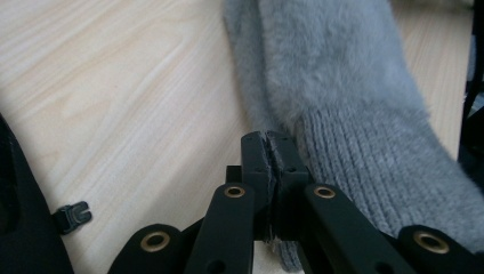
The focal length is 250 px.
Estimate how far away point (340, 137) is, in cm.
10.8
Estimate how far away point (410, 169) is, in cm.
9.7
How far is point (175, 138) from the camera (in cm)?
15.7
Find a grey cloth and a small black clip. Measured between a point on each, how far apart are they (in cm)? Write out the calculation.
Grey cloth: at (328, 88), depth ≈ 12.1 cm
Small black clip: at (71, 216), depth ≈ 12.4 cm
Gap in the image plane ≈ 14.4 cm
Depth gap = 12.4 − 12.1 = 0.3 cm
Distance = √(gap in the image plane² + depth gap²) = √(14.4² + 0.3²) = 14.4 cm
